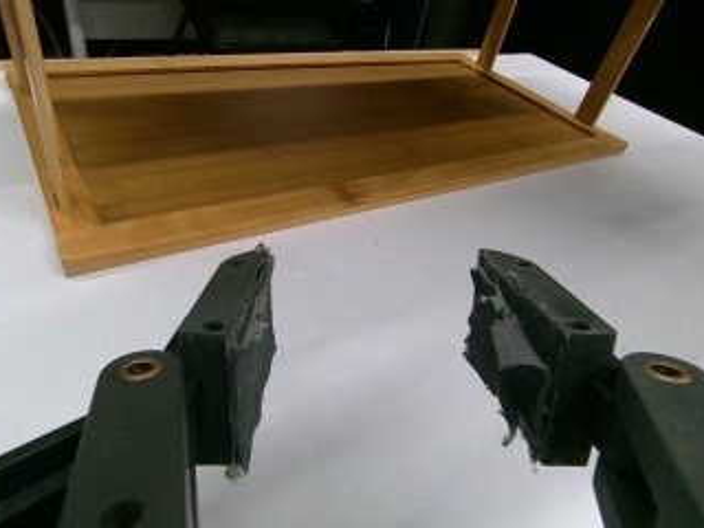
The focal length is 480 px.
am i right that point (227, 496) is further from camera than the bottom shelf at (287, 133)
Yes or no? no
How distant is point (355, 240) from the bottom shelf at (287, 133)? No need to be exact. approx. 12 cm
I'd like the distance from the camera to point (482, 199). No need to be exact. approx. 33 cm
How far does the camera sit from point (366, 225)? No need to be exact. approx. 28 cm
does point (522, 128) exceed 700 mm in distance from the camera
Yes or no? no
